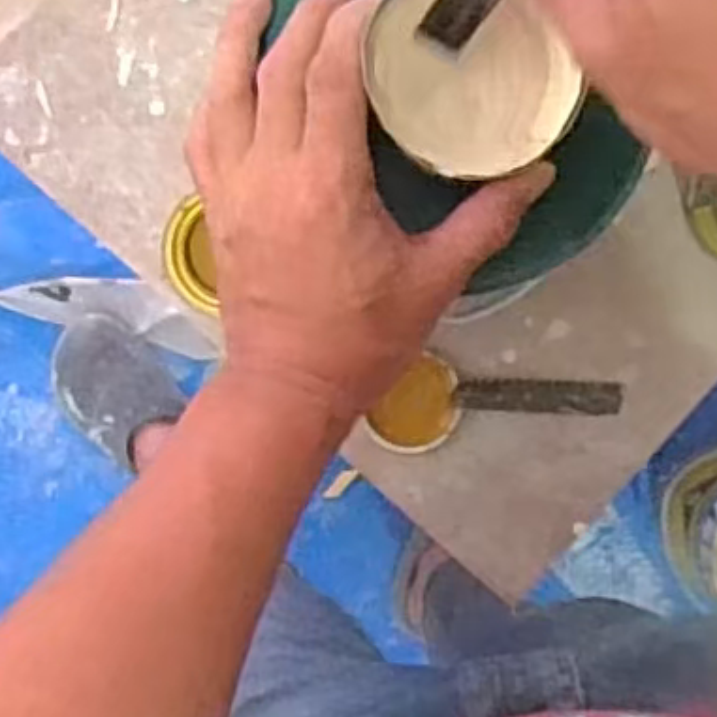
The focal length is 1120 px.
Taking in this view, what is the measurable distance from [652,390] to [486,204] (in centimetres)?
27.3

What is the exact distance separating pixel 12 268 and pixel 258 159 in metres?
0.859

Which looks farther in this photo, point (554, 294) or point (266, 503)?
point (554, 294)

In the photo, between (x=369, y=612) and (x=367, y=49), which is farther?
(x=369, y=612)

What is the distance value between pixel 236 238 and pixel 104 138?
0.255 meters

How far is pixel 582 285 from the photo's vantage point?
0.657 m

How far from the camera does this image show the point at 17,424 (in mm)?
1230

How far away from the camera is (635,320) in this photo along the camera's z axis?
0.657 meters

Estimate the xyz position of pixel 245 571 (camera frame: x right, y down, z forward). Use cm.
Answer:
(-3.7, 7.0, 37.8)

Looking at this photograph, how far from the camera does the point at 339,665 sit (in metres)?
0.604

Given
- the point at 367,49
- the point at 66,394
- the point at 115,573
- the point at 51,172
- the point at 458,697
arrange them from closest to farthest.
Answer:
the point at 115,573 < the point at 367,49 < the point at 458,697 < the point at 51,172 < the point at 66,394

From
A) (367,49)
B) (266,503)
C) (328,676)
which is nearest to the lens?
(266,503)

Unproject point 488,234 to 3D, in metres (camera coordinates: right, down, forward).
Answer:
(0.050, -0.048, 0.430)

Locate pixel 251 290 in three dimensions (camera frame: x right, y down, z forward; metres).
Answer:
(-0.041, -0.026, 0.426)

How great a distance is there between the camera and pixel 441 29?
415mm

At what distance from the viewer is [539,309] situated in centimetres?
65.8

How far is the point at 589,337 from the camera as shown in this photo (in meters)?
0.660

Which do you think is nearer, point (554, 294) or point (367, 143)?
point (367, 143)

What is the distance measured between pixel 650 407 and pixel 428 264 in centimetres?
28.4

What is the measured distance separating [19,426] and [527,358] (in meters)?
0.742

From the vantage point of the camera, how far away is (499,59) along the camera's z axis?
0.437 m

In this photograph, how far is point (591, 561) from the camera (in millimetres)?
1231

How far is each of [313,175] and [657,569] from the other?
93.5 centimetres
